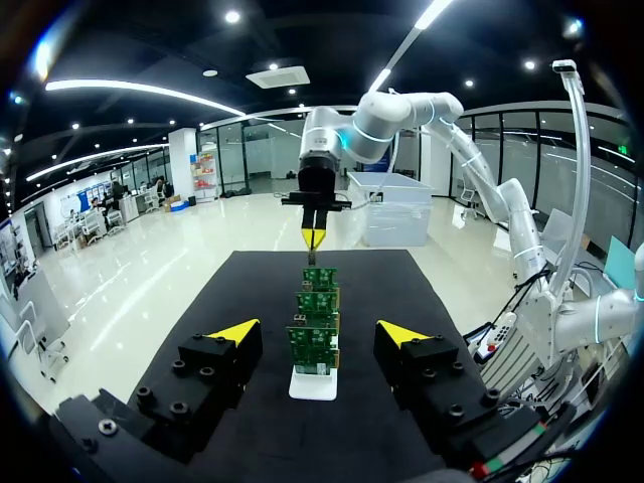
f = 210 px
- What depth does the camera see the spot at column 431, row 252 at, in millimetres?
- 2520 mm
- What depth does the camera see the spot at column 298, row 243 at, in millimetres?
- 2789 mm
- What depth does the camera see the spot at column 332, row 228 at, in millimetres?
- 3235 mm
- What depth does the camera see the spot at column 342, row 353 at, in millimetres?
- 379 mm
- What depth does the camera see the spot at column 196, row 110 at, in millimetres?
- 3652 mm
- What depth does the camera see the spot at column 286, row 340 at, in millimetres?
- 412 mm
